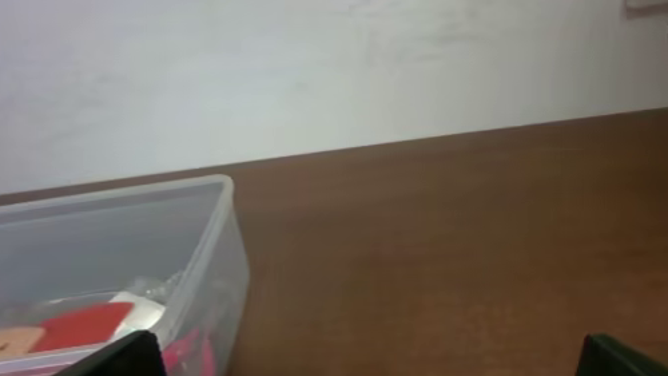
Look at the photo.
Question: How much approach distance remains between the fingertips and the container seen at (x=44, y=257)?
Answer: 258 millimeters

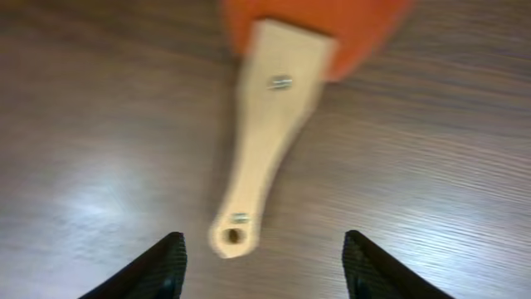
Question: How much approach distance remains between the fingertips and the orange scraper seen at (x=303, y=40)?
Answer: 60 millimeters

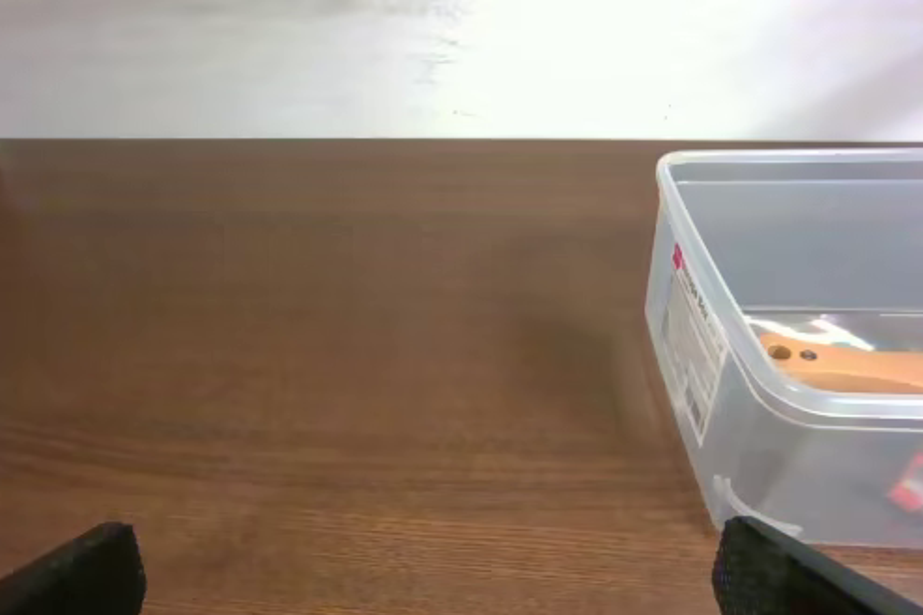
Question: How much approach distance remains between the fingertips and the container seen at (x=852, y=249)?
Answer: 258 millimeters

